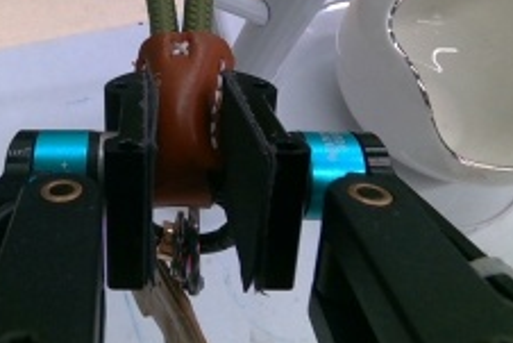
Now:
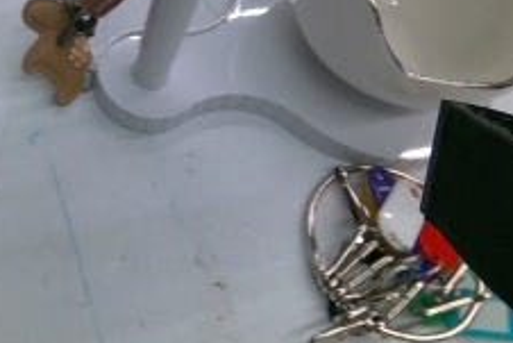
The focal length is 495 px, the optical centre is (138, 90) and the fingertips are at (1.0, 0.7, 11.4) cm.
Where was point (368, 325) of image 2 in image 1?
out of view
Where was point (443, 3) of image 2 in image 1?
[486, 71]
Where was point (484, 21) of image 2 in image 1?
out of view
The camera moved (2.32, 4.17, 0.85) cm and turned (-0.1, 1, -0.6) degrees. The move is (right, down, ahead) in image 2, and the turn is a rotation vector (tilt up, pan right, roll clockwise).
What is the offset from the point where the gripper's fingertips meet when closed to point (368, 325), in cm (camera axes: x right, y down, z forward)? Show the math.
Same point in image 1: out of view, so can't triangulate
Estimated depth ≈ 22.4 cm
Right of the camera ≈ 10.5 cm
Down from the camera ≈ 10.8 cm
From the fingertips = (right, down, depth) − fingertips = (10.5, 10.8, 22.4) − (1.0, 0.7, 11.4) = (9.5, 10.1, 11.0) cm
Between the fingers? no
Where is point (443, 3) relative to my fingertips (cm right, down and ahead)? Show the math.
Same point in image 1: (486, 71)
Lens distortion: small
Without the rotation = (486, 71) rotated by (0.1, -1, 0.6) degrees = (473, 74)
Parallax in y = 74 − 3 = 71 px
Pixels from centre = 74 − 90 = -16 px
Depth = (focal length × move down − pixels from centre × move ahead) ÷ parallax = (495 × 4.17 − (-16) × 0.85) ÷ 71 = (2064.15 − (-13.6)) ÷ 71 = 2077.75 ÷ 71 = 29.3 cm
Right of the camera ≈ 18.3 cm
Down from the camera ≈ -5.2 cm
From the fingertips = (right, down, depth) − fingertips = (18.3, -5.2, 29.3) − (1.0, 0.7, 11.4) = (17.3, -5.9, 17.9) cm
Between the fingers? no
